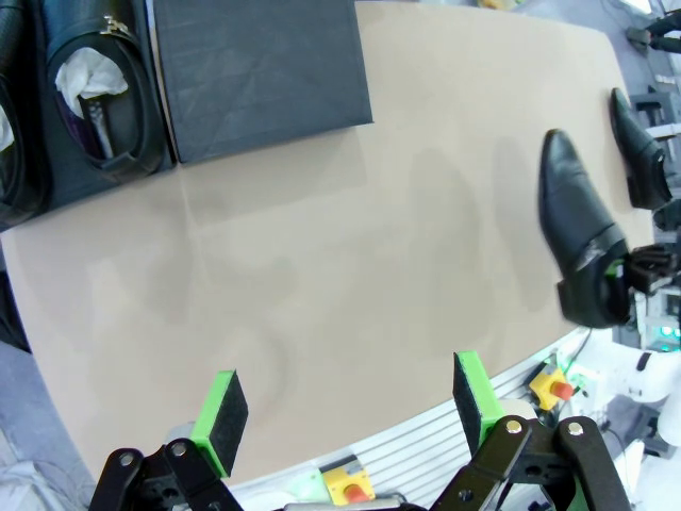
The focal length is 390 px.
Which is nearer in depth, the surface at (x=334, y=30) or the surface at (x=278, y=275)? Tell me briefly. Pretty sure it's the surface at (x=334, y=30).
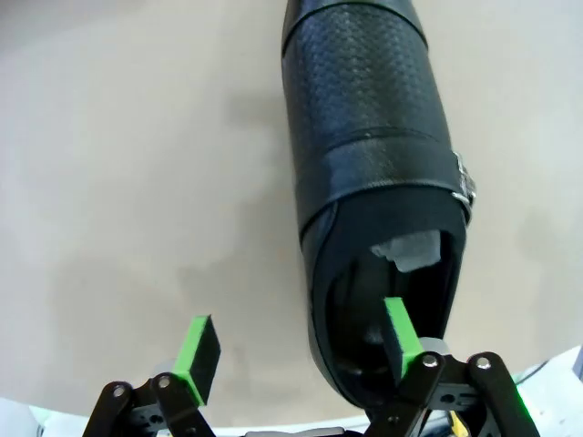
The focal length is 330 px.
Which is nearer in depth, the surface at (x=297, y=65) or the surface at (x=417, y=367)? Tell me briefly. Pretty sure it's the surface at (x=417, y=367).
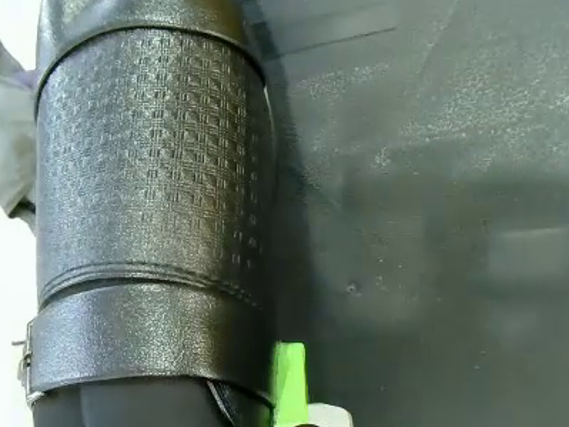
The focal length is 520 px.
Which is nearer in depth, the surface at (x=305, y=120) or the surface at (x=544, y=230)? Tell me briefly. Pretty sure it's the surface at (x=544, y=230).
